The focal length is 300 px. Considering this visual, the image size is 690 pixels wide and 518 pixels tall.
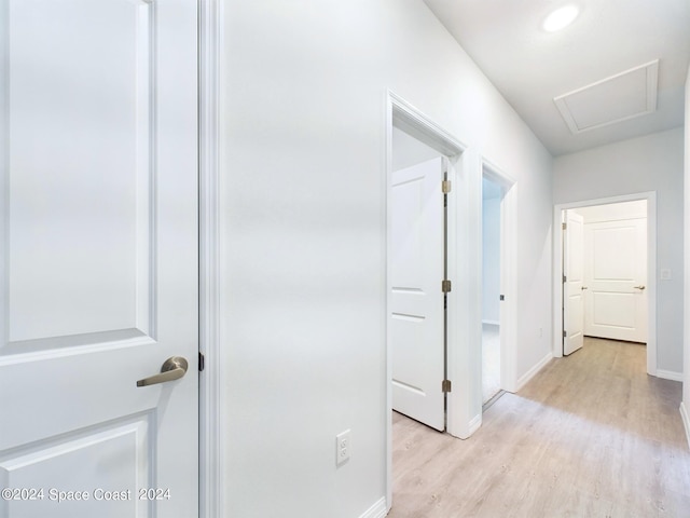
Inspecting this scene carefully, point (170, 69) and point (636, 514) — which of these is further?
point (636, 514)

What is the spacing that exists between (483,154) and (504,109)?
2.46 feet

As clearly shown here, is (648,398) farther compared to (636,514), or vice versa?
(648,398)

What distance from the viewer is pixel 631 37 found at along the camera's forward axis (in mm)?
2033

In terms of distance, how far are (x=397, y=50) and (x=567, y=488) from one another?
253 cm

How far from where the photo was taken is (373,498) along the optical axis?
1422 millimetres

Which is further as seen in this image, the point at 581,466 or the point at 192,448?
the point at 581,466

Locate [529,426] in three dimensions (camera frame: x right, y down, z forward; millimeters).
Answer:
(1412, 1280, 2303)

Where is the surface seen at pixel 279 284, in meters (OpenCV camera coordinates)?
(-0.23, 0.09, 1.05)

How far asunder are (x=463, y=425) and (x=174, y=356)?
6.69 feet

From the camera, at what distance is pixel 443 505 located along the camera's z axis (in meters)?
1.53

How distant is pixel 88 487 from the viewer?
2.35ft

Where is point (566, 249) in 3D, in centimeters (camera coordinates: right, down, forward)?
(307, -13, 418)

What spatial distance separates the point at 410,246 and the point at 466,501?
1.60m

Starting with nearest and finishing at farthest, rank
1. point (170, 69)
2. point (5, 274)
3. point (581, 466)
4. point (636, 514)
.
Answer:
point (5, 274)
point (170, 69)
point (636, 514)
point (581, 466)

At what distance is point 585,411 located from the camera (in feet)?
8.32

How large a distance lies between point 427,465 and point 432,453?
0.13 metres

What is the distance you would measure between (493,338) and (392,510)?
169 inches

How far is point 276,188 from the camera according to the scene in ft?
3.44

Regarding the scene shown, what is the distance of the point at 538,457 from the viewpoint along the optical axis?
1930 mm

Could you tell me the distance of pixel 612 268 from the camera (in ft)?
16.8

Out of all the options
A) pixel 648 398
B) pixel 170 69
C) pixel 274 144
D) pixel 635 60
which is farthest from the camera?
pixel 648 398

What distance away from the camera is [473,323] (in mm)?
2230
